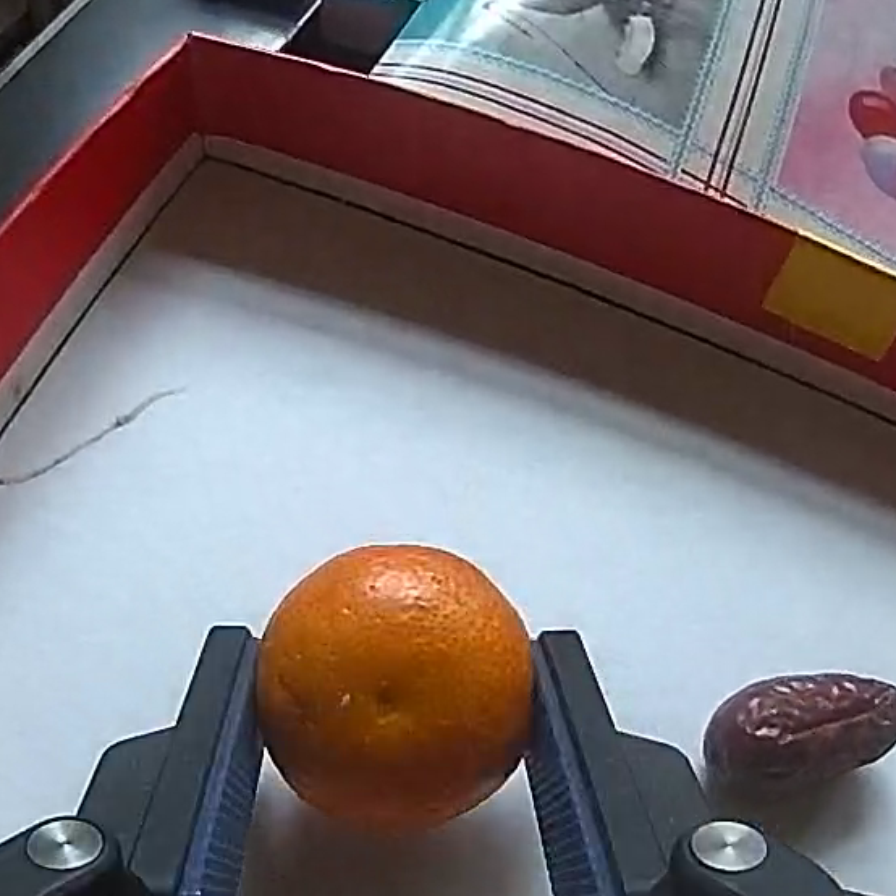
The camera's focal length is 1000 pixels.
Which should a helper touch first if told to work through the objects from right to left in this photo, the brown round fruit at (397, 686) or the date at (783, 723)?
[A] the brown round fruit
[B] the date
[B] the date
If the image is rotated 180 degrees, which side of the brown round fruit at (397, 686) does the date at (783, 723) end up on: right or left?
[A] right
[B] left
[B] left
